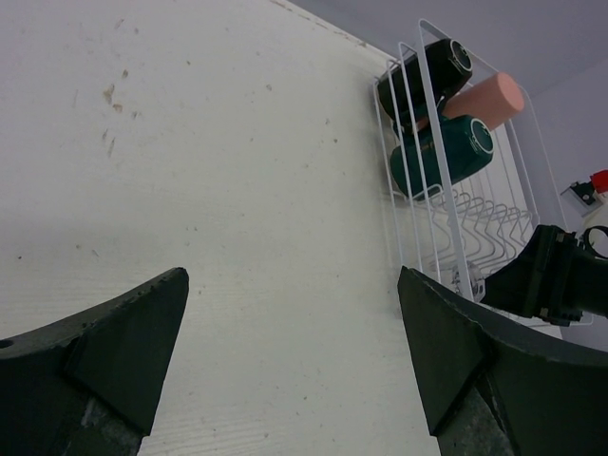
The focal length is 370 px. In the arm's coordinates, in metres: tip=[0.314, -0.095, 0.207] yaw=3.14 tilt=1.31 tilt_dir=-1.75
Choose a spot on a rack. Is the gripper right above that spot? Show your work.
Rack: pixel (456, 237)
Where the gripper would land: (158, 342)
Gap right in the picture ≈ 0.258 m
Gap up in the picture ≈ 0.113 m
Picture right, in the arm's axes = (cos(yaw), sin(yaw)) = (cos(3.14), sin(3.14)) = (-1.000, 0.002)
Picture up, in the arm's axes = (-sin(yaw), cos(yaw)) = (-0.002, -1.000)
Move = gap right * picture right + gap up * picture up = 0.258 * (-1.000, 0.002) + 0.113 * (-0.002, -1.000) = (-0.258, -0.112) m
New position = tip + move = (0.314, -0.095) + (-0.258, -0.112) = (0.056, -0.207) m
Distance to move = sqrt((-0.258)^2 + (-0.112)^2) = 0.281 m
Lined up (within 0.02 m)? 0.281 >= 0.02, so no
